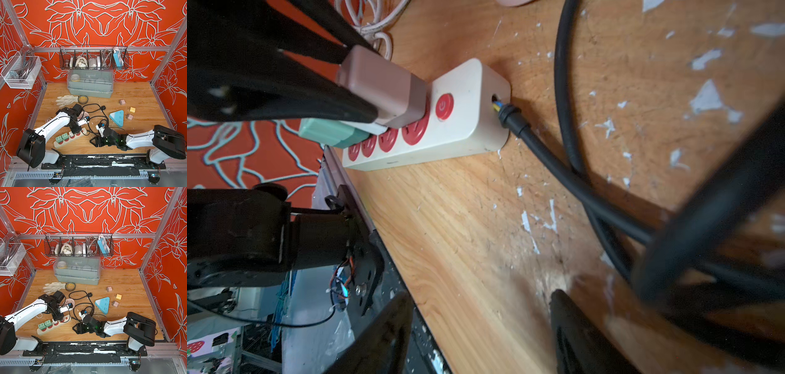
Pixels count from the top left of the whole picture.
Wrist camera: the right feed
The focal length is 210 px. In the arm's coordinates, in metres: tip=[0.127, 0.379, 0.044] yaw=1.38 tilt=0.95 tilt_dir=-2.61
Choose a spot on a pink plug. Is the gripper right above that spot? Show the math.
Pink plug: pixel (381, 82)
Where the gripper would land: (518, 288)
Error right in the image ≈ -0.041 m
Error up in the image ≈ 0.103 m
Image right, in the arm's axes = (cos(yaw), sin(yaw)) = (cos(1.38), sin(1.38)) = (0.190, 0.982)
Image up, in the arm's axes = (-sin(yaw), cos(yaw)) = (-0.982, 0.190)
Move = error right * image right + error up * image up = -0.041 * (0.190, 0.982) + 0.103 * (-0.982, 0.190) = (-0.109, -0.021) m
Target = tip + move = (0.127, 0.379) + (-0.109, -0.021) = (0.018, 0.358) m
Length of the move = sqrt((-0.109)^2 + (-0.021)^2) = 0.111 m
Lined up (within 0.02 m)? 0.111 >= 0.02, so no
